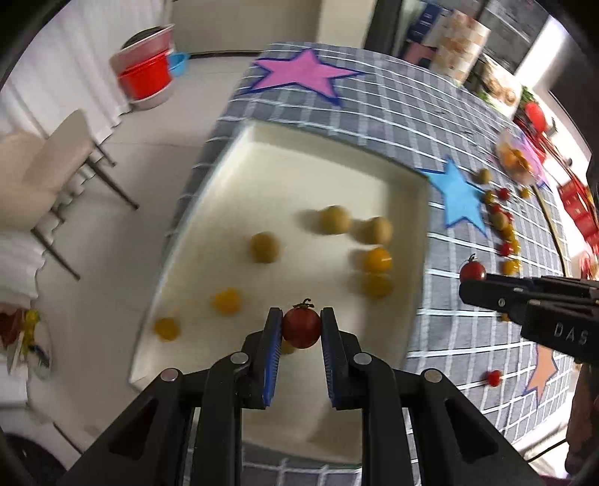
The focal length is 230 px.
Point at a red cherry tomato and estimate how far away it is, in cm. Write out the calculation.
Location: (301, 331)
Opposite edges: (291, 307), (310, 347)
Apparent size = √((310 - 291)² + (347 - 307)²) = 44 px
Physical size ≈ 2.3 cm
Distance = focal length · physical size / apparent size = 230 · 2.3 / 44 = 12.0 cm
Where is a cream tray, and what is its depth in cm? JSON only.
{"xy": [318, 146], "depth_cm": 23.5}
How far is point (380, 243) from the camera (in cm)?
20.8
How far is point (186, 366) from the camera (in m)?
0.169
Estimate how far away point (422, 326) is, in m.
0.200
